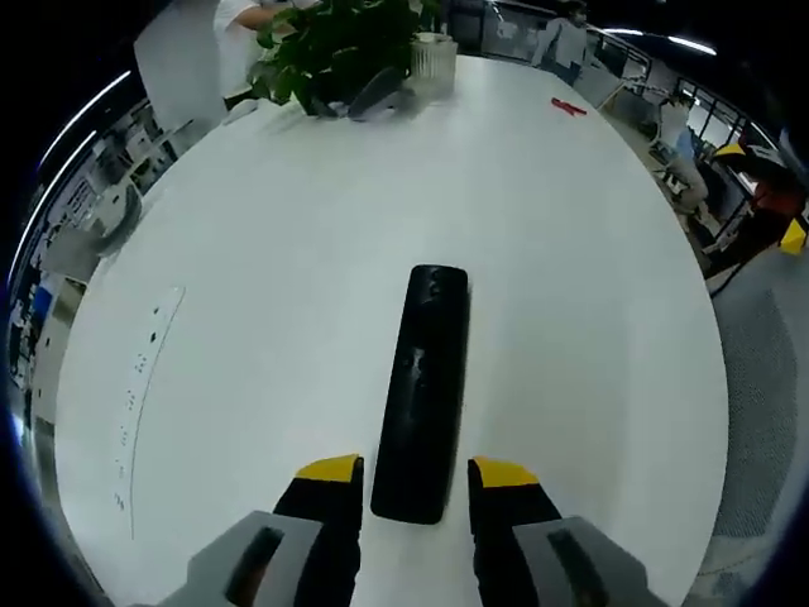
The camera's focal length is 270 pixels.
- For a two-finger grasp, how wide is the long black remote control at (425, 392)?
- Best guess: 3.9 cm.
